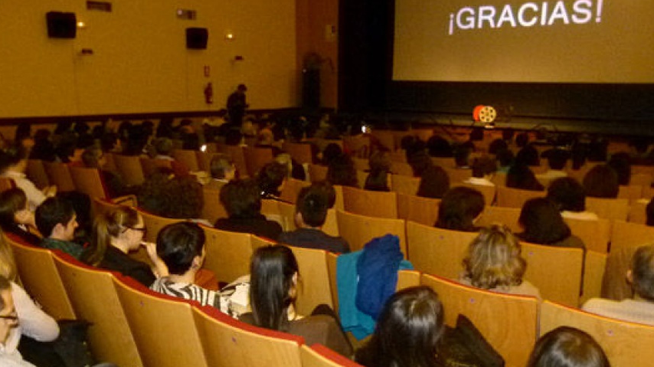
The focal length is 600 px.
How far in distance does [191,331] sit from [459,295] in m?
1.11

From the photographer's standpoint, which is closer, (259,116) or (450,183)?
(450,183)

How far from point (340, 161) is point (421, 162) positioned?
3.22 feet

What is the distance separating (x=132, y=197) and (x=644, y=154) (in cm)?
767

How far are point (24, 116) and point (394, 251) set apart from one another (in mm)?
10702

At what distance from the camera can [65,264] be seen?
2.55 m

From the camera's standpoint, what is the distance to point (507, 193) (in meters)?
5.20

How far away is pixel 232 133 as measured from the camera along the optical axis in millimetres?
8849

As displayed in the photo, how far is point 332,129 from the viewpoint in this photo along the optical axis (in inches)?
412

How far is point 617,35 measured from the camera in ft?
38.6

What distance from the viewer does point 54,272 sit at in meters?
2.74

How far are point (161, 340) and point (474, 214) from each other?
2278mm

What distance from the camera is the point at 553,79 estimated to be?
41.4 feet

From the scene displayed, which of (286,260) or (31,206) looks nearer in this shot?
(286,260)

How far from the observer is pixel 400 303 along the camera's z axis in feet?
5.88

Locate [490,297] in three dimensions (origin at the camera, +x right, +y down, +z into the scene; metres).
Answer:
(0.65, 0.46, 2.41)

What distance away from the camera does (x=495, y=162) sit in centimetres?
593

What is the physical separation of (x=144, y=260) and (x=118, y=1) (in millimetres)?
10527

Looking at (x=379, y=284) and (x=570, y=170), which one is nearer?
(x=379, y=284)

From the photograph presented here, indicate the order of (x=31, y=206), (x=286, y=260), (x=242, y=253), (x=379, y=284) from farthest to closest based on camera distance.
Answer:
(x=31, y=206) > (x=242, y=253) > (x=379, y=284) > (x=286, y=260)

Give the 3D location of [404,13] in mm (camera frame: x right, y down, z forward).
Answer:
(1803, -3962, 14235)

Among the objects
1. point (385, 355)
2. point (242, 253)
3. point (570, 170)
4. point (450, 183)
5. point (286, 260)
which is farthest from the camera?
point (570, 170)

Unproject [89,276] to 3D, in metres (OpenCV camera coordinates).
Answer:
(-0.99, 0.39, 2.44)
